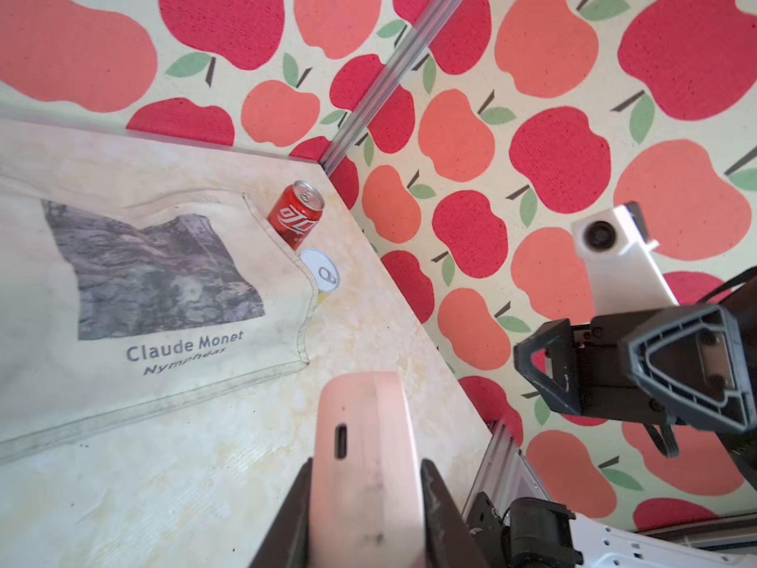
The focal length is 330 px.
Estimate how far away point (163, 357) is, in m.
0.292
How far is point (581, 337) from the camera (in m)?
0.235
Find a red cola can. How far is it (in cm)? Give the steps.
Pixel: (296, 213)
Edge pixels: (279, 233), (314, 188)
Apparent size = sqrt((314 - 279)^2 + (233 - 188)^2) = 57 px
Physical size: about 8.4 cm
Depth = focal length * physical size / apparent size = 330 * 8.4 / 57 = 48.6 cm
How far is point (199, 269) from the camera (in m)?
0.340
